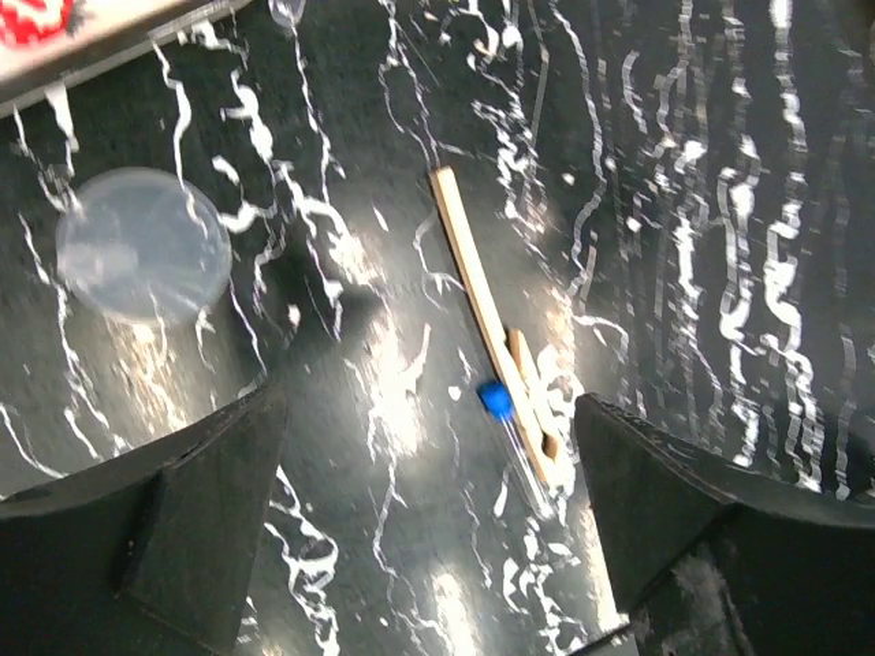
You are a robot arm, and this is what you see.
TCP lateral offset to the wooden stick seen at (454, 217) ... 0.8 centimetres right
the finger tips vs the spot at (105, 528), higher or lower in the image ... higher
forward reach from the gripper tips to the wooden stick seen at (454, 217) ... 11.9 centimetres
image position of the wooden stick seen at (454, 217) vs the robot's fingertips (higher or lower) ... higher
